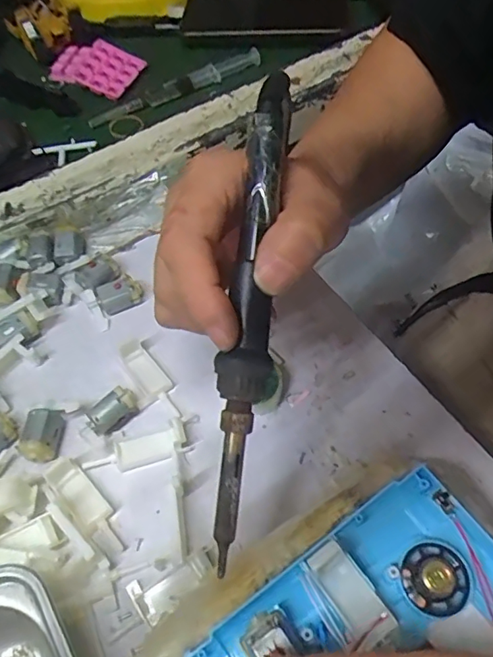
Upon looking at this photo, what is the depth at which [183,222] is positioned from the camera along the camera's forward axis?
0.188 m

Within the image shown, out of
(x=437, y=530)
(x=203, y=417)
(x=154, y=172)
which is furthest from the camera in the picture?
(x=154, y=172)

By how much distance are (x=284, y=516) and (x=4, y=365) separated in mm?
195

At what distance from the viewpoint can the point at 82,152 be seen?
42.6cm

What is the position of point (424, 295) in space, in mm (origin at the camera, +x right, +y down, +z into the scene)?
(242, -45, 697)

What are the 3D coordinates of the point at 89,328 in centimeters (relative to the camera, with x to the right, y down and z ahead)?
(-10.5, 0.0, 34.2)

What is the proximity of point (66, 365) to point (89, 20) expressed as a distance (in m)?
0.426

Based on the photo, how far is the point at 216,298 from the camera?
187 millimetres

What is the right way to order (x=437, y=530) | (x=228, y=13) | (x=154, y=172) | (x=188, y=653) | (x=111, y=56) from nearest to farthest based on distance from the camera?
(x=188, y=653) < (x=437, y=530) < (x=154, y=172) < (x=111, y=56) < (x=228, y=13)

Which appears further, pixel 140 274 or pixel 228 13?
pixel 228 13

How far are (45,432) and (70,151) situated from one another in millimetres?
253

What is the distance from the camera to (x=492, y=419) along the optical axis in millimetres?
358

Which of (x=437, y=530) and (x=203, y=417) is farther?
(x=203, y=417)

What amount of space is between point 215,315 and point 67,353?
18.3cm

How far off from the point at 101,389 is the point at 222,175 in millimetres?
171

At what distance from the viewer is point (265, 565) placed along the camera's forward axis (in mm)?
223

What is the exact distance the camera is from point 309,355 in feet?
1.050

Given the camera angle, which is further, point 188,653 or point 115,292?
point 115,292

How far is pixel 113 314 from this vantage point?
0.346 meters

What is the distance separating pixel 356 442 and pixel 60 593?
0.171 meters

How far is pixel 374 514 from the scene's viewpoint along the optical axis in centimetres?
23.4

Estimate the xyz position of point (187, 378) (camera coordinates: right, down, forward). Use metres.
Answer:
(-0.037, 0.031, 0.317)

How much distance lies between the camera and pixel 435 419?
29.5cm
